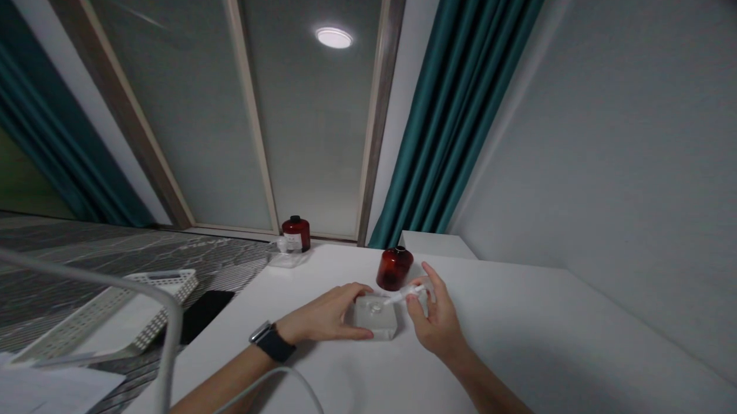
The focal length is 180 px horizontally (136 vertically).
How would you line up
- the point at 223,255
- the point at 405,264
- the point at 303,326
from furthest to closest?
the point at 223,255 > the point at 405,264 > the point at 303,326

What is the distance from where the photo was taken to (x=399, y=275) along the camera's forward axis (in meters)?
0.428

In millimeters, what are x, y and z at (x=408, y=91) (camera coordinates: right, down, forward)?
(210, -797, 981)

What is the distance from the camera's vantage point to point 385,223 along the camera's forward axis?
1372 mm

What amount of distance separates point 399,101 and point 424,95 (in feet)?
0.552

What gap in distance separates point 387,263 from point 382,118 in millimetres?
1075

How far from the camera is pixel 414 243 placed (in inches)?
47.01

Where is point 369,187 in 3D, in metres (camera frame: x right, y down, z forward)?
(0.011, -0.186, 1.340)

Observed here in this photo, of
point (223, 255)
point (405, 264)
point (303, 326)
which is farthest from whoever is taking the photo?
point (223, 255)

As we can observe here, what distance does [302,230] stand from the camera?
53.2cm

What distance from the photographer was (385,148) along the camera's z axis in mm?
1161

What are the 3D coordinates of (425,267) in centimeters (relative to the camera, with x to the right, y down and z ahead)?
(8.4, 11.8, 26.5)

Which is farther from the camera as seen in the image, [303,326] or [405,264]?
[405,264]

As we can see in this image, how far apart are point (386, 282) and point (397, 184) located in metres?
0.873

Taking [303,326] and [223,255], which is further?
[223,255]

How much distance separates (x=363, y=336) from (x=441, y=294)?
0.153 m

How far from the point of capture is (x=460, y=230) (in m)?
1.365

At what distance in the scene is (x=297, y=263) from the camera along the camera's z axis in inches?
20.21

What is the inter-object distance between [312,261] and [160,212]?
2343 millimetres

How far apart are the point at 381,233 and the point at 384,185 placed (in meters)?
0.503

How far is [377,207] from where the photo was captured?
1.370m

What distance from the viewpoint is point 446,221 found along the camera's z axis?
4.303ft

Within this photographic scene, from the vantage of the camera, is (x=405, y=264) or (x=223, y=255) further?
(x=223, y=255)
